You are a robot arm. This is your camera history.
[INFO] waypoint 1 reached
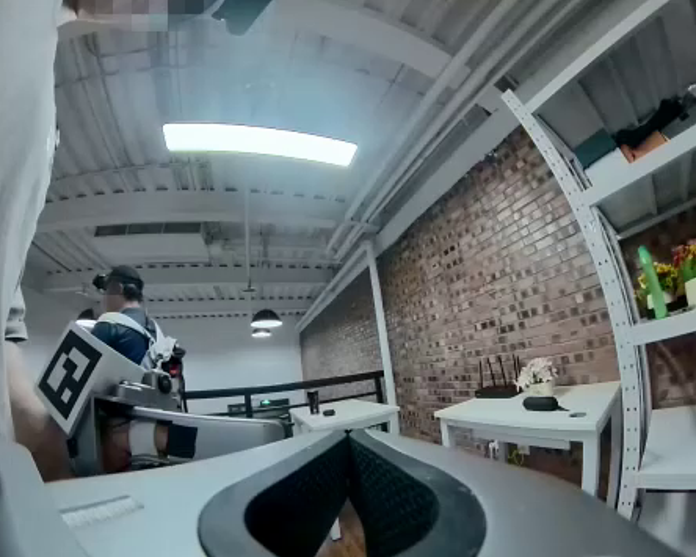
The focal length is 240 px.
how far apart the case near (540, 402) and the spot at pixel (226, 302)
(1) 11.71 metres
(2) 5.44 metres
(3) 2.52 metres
2
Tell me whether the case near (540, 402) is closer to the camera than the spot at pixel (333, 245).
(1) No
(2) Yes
2
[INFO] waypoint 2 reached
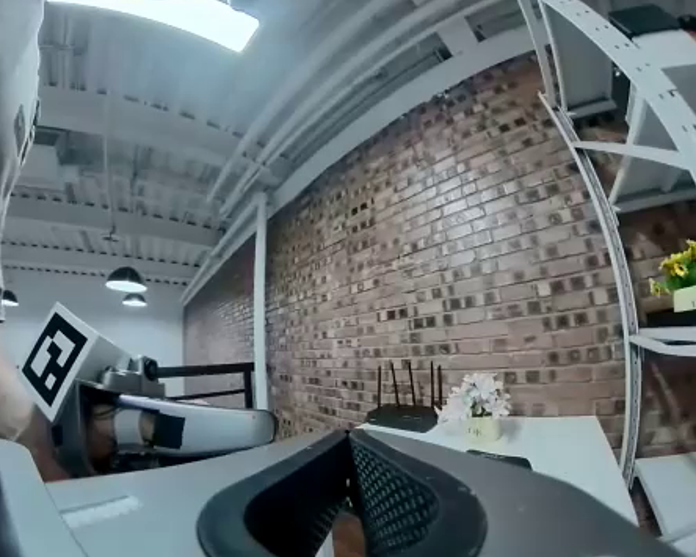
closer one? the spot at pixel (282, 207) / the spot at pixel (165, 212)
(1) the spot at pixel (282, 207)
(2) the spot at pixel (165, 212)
1
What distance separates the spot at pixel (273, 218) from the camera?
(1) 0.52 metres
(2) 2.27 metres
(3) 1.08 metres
2
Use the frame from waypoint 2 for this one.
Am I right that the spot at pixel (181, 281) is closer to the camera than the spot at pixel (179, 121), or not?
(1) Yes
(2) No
2
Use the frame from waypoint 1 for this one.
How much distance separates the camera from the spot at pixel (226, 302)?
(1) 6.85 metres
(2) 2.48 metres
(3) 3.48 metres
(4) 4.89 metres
4
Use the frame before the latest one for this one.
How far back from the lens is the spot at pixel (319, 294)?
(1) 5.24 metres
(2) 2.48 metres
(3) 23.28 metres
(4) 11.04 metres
1
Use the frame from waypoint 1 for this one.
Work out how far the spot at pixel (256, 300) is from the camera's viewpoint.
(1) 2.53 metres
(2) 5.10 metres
2
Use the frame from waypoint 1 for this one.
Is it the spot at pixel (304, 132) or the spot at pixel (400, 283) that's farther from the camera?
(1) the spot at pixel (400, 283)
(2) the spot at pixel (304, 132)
1
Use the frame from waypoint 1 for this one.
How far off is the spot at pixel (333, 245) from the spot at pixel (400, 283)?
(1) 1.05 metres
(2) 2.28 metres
1
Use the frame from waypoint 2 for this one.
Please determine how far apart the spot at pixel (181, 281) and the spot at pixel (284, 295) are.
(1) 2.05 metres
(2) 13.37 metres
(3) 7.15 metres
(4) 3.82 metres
4
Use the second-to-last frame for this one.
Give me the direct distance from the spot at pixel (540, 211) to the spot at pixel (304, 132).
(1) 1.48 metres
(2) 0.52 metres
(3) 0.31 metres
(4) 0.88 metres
1
